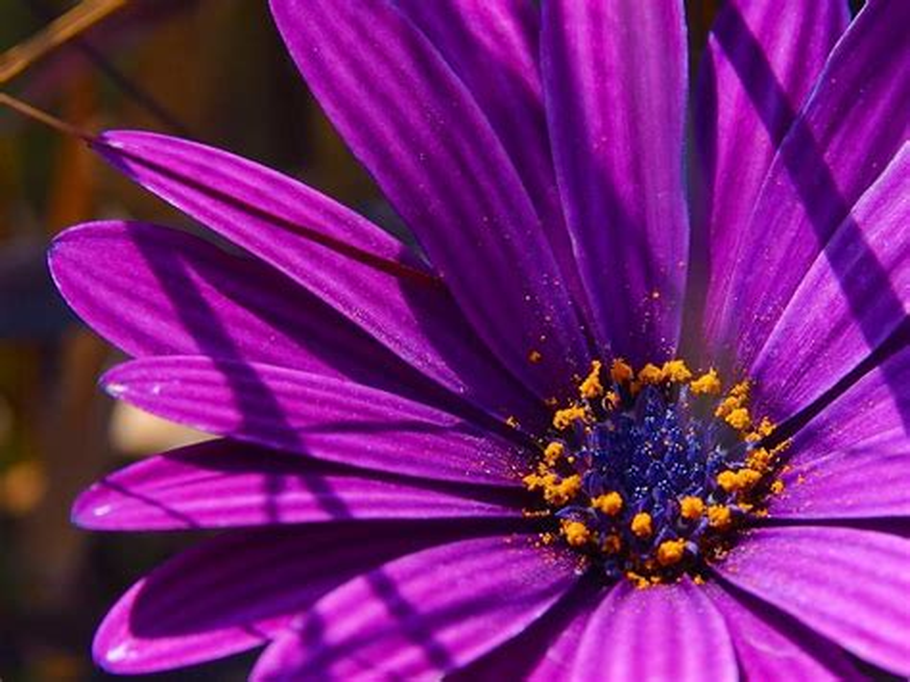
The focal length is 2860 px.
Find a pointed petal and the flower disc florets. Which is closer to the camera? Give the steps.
Pointed petal: pixel (265, 494), depth ≈ 14.7 cm
Flower disc florets: pixel (653, 469), depth ≈ 16.9 cm
Depths: 14.7 < 16.9
Closer to the camera: pointed petal
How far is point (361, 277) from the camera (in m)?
0.156
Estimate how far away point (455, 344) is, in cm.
16.1
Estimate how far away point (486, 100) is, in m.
0.161
